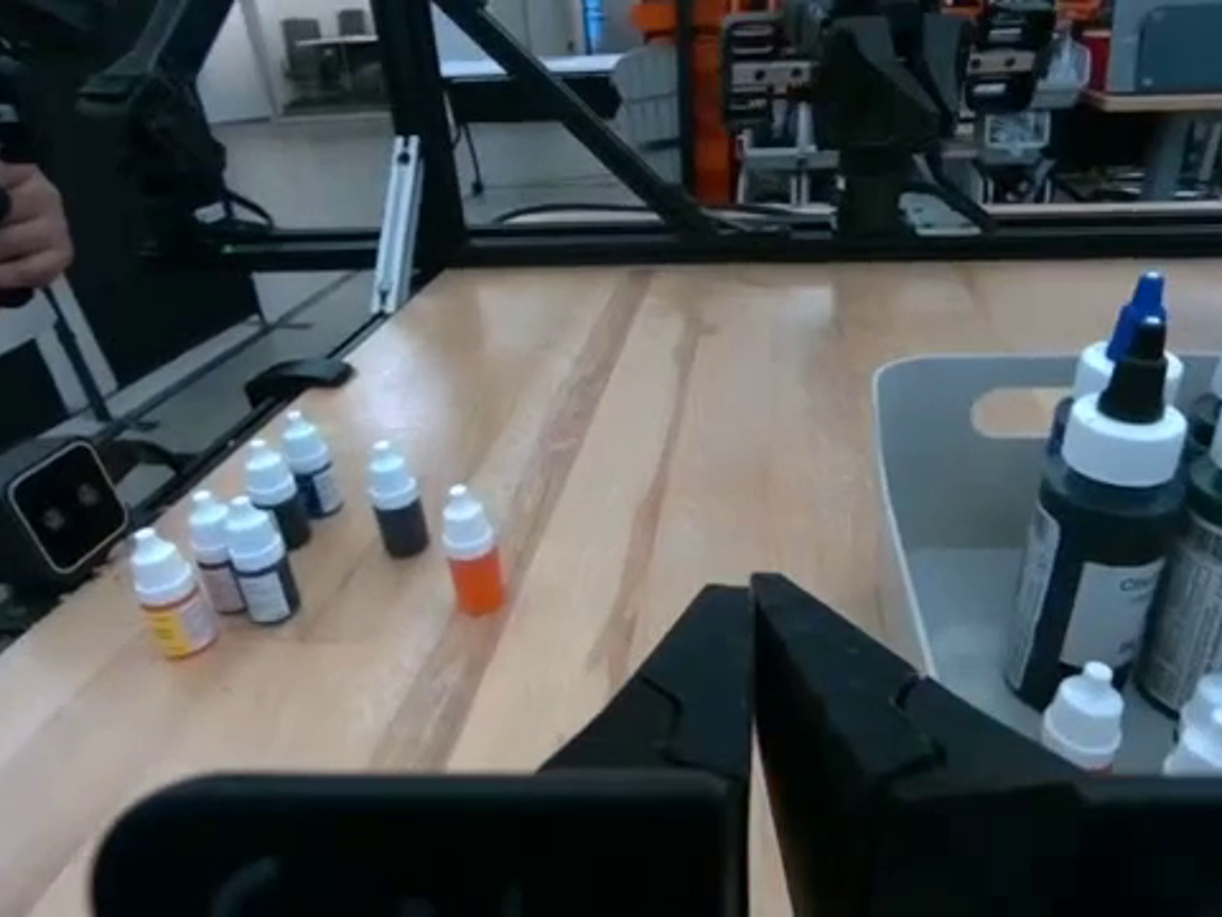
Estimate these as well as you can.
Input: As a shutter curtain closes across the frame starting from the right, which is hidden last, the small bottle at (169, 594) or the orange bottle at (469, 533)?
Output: the small bottle
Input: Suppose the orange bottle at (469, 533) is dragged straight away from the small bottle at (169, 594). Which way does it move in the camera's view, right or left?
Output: right
